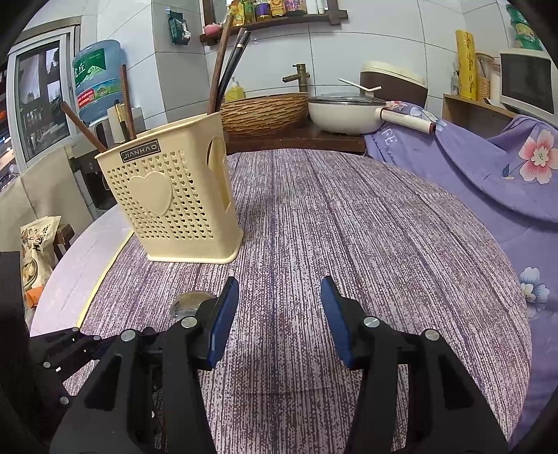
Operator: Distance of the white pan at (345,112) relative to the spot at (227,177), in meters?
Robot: approx. 0.516 m
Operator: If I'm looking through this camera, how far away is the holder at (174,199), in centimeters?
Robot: approx. 18.9 cm
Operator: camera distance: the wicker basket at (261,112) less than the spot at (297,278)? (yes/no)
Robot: no
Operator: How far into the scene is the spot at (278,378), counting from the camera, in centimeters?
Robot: approx. 12.9 cm
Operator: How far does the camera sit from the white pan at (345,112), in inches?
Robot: approx. 22.3 in
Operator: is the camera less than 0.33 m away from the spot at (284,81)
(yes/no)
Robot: no
